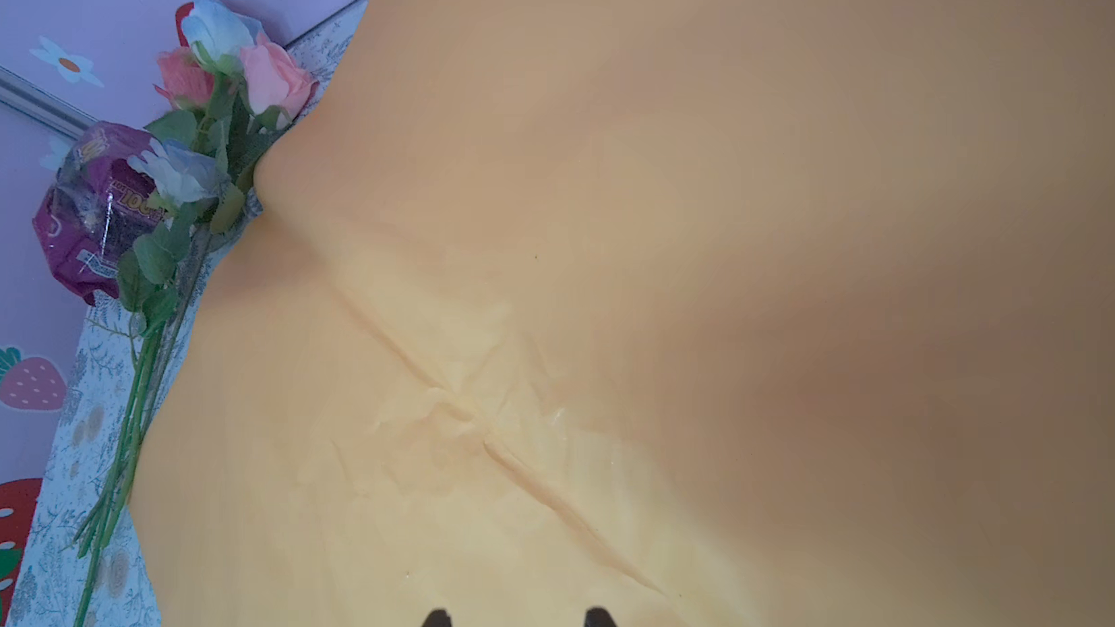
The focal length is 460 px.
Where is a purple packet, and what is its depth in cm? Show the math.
Position in the image: (91, 218)
Endpoints: (60, 282), (145, 131)
Span in pixels = sqrt((145 - 60)^2 + (282 - 131)^2) = 173 px
True span: about 18.0 cm
Distance = focal length * true span / span in pixels = 460 * 18.0 / 173 = 47.9 cm
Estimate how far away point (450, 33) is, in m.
0.316
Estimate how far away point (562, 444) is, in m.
0.213
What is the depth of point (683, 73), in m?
0.220
